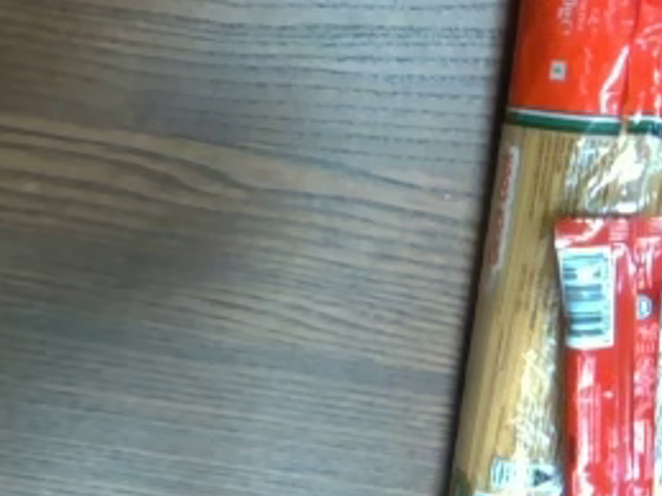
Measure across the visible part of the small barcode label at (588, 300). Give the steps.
True span ≈ 3.2 cm
Endpoints: (585, 249), (591, 349)
Span in pixels = √((591 - 585)² + (349 - 249)²) = 100 px
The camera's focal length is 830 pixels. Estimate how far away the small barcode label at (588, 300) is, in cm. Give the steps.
Distance = focal length × true span / span in pixels = 830 × 3.2 / 100 = 26.6 cm
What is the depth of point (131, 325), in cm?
30.5
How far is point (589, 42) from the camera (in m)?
0.250
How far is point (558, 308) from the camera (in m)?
0.269
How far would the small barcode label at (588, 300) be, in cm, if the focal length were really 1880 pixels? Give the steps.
Distance = focal length × true span / span in pixels = 1880 × 3.2 / 100 = 60.2 cm
